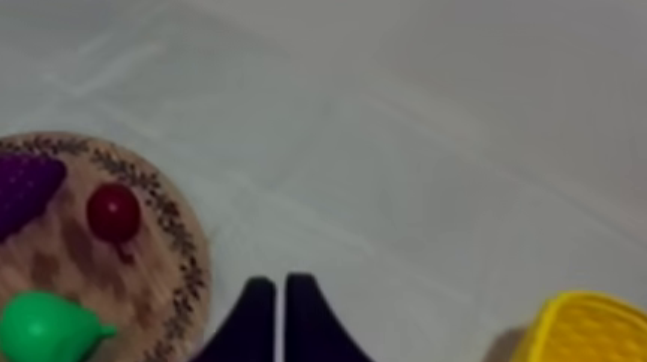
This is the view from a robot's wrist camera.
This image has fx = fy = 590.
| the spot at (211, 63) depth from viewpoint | 64.9 cm |
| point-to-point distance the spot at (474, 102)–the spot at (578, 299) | 27.7 cm |
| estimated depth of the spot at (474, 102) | 62.9 cm |
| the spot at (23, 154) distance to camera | 46.7 cm |
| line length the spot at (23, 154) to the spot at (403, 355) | 37.5 cm |
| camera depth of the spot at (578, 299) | 42.4 cm |
